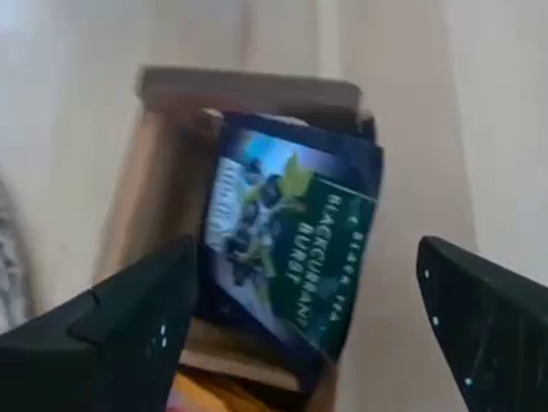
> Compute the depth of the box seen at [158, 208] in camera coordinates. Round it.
About 0.15 metres.
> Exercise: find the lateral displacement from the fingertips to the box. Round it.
0.05 metres left, roughly.
